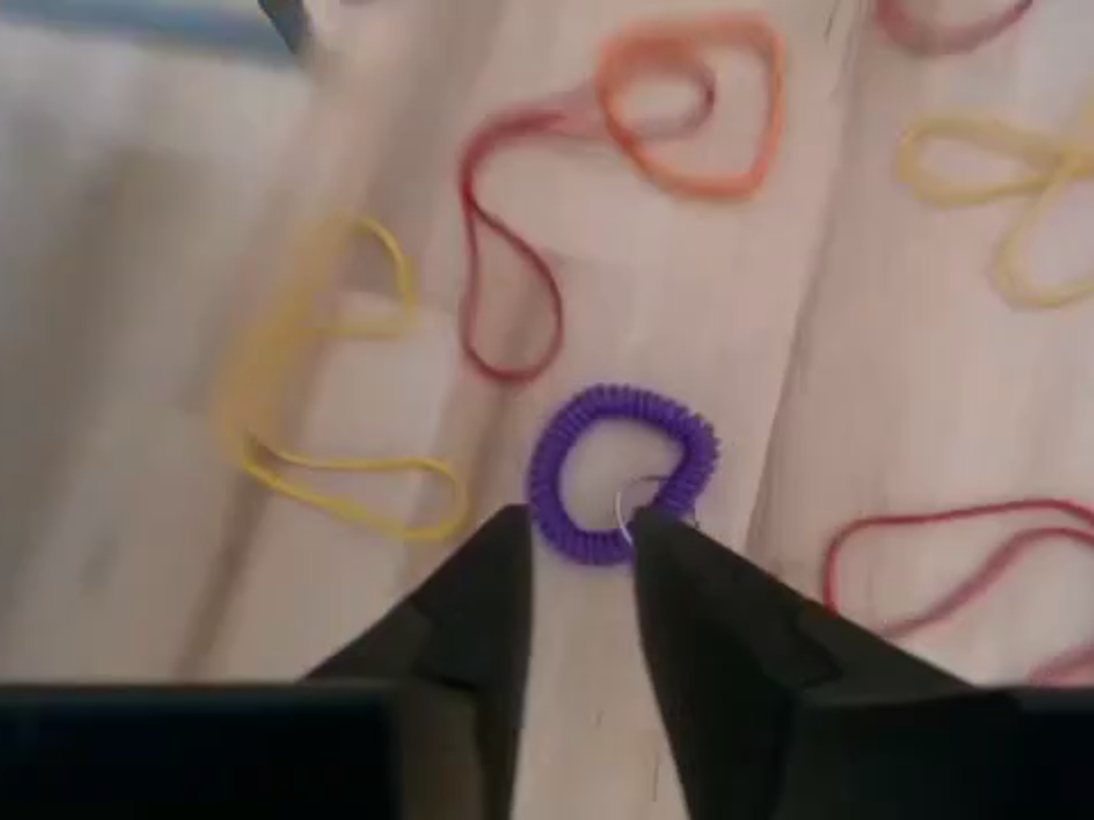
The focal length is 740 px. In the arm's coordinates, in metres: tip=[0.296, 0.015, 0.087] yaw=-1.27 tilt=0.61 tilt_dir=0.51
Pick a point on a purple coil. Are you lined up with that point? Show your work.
Purple coil: at (596, 547)
Going straight down, the gripper lands at: (609, 572)
Error right in the picture ≈ -0.003 m
Error up in the picture ≈ 0.007 m
Picture right, in the arm's axes = (cos(yaw), sin(yaw)) = (cos(-1.27), sin(-1.27)) = (0.296, -0.955)
Picture up, in the arm's axes = (-sin(yaw), cos(yaw)) = (0.955, 0.296)
Move = error right · picture right + error up · picture up = -0.003 · (0.296, -0.955) + 0.007 · (0.955, 0.296) = (0.006, 0.005) m
Target = tip + move = (0.296, 0.015) + (0.006, 0.005) = (0.302, 0.020) m
Distance to move = √(0.006² + 0.005²) = 0.008 m
Lined up (within 0.02 m)? 0.008 < 0.02, so yes
